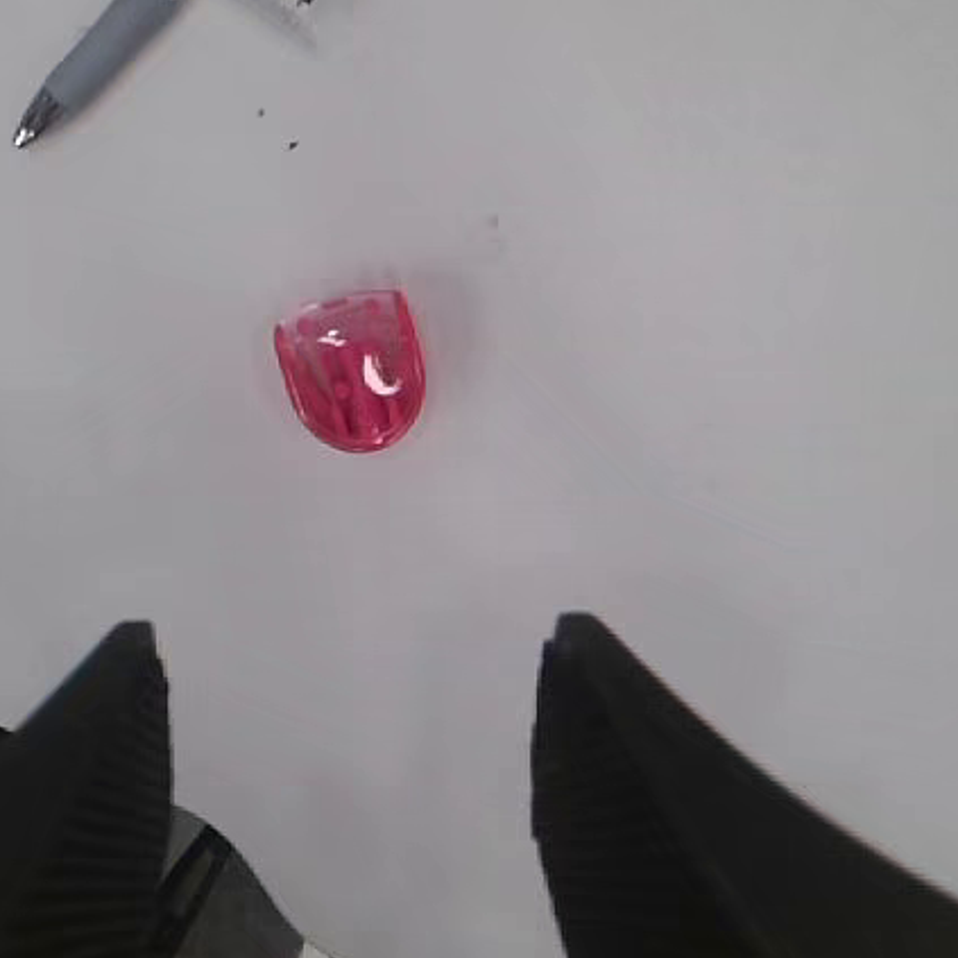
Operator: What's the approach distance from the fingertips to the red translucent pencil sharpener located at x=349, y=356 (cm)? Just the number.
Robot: 16.7
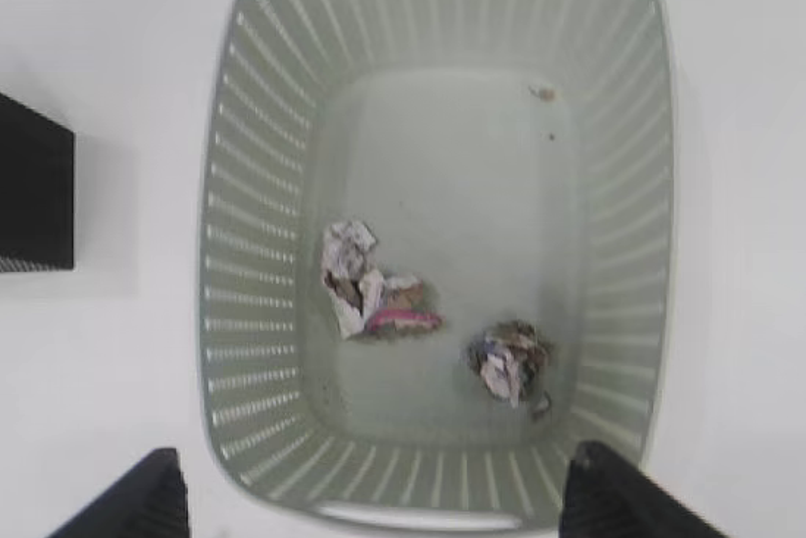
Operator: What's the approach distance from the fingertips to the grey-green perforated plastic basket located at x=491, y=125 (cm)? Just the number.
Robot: 23.2
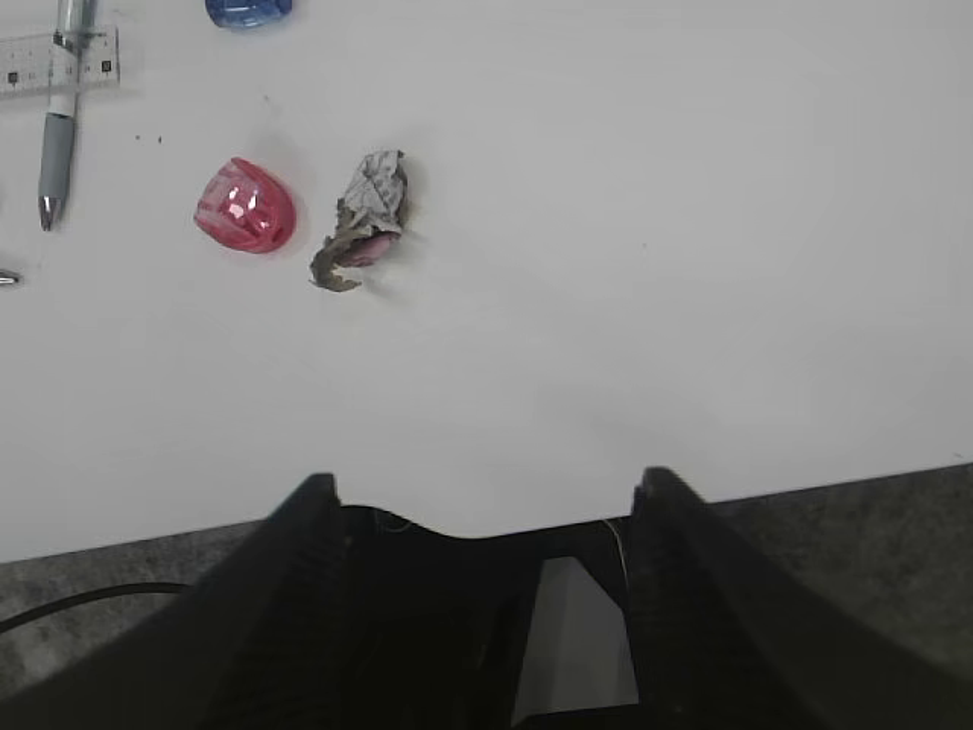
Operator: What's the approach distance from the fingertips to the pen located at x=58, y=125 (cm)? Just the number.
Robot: 27.4
